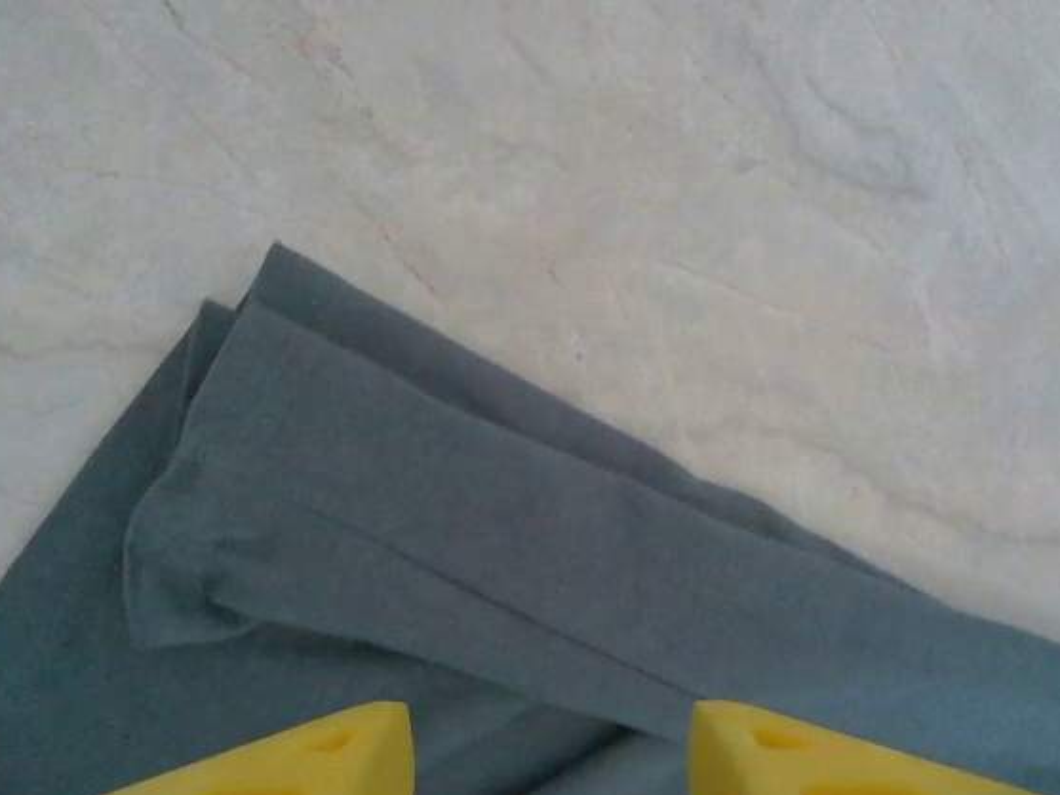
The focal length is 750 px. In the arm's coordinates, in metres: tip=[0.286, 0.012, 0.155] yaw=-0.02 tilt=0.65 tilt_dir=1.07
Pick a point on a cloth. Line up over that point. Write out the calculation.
Cloth: at (333, 514)
Going straight down, the gripper lands at: (401, 635)
Error right in the picture ~ -0.019 m
Error up in the picture ~ 0.033 m
Picture right, in the arm's axes = (cos(yaw), sin(yaw)) = (cos(-0.02), sin(-0.02)) = (1.000, -0.020)
Picture up, in the arm's axes = (-sin(yaw), cos(yaw)) = (0.020, 1.000)
Move = error right * picture right + error up * picture up = -0.019 * (1.000, -0.020) + 0.033 * (0.020, 1.000) = (-0.018, 0.033) m
New position = tip + move = (0.286, 0.012) + (-0.018, 0.033) = (0.268, 0.045) m
Length of the move = sqrt((-0.018)**2 + 0.033**2) = 0.038 m
Already lined up (within 0.02 m)? 0.038 >= 0.02, so no
